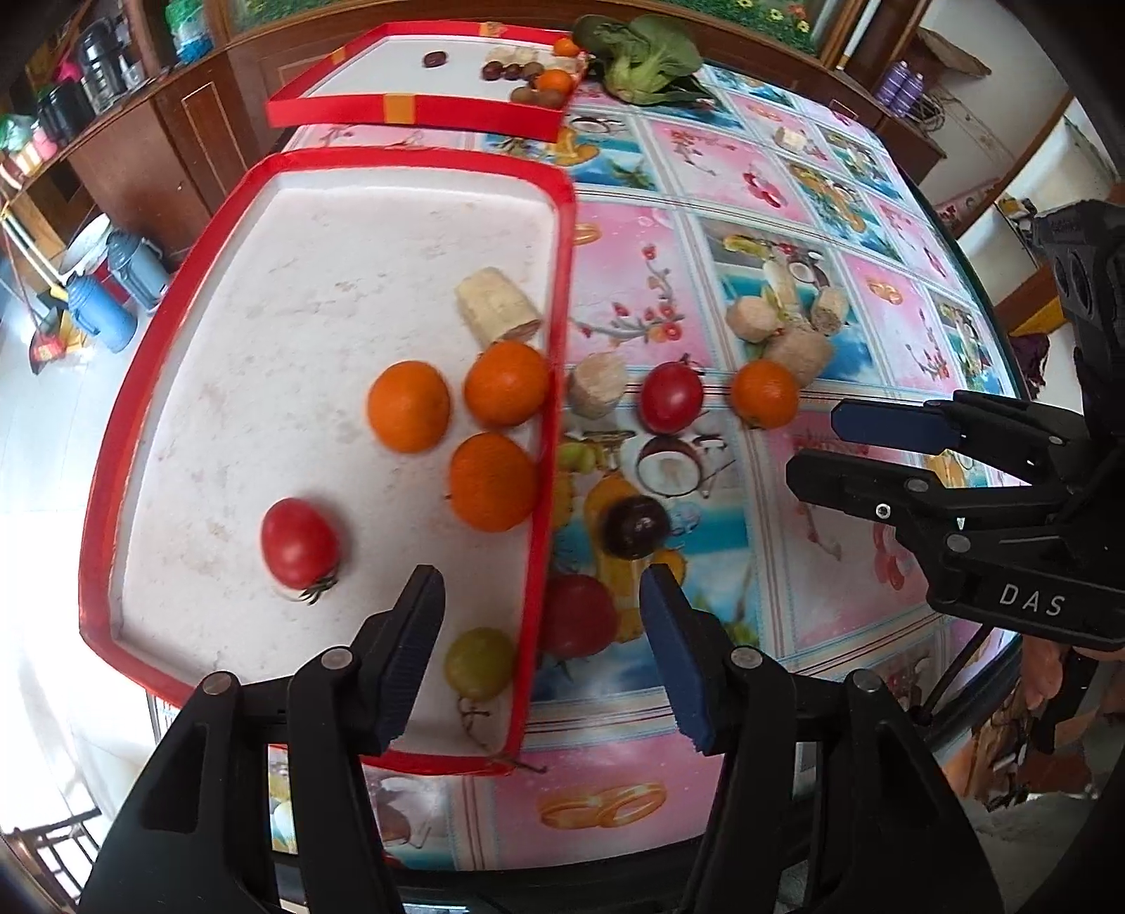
Operator: Could a parallel gripper set to 2 in close around the dark fruit at (634,528)? Write 1 for yes and 0 for no.
Robot: 1
Operator: ok so the red-rimmed white tray at (325,271) and the dark fruit at (634,528), which one is further away from the camera in this shot
Robot: the red-rimmed white tray
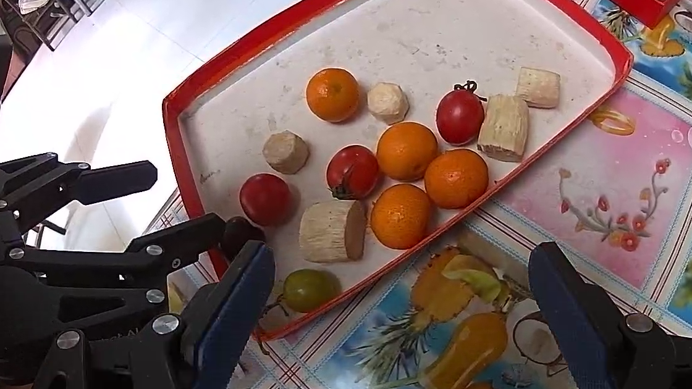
Operator: Could a parallel gripper set to 2.3 in close around the red tomato at (353,174)? Write 1 for yes and 0 for no.
Robot: 1
Operator: ok so the red-rimmed white tray at (442,12) and the red tomato at (353,174), which one is further away from the camera in this shot
Robot: the red-rimmed white tray
